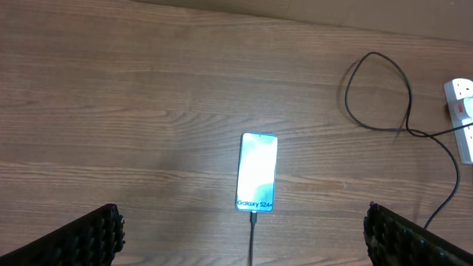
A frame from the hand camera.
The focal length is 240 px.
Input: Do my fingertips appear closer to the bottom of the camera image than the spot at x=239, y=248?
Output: No.
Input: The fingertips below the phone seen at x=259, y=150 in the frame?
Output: Yes.
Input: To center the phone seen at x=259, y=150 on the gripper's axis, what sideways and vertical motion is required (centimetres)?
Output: Shift 4.5 centimetres right and 18.1 centimetres down.
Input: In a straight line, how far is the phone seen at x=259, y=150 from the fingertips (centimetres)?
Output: It measures 41.0 centimetres.
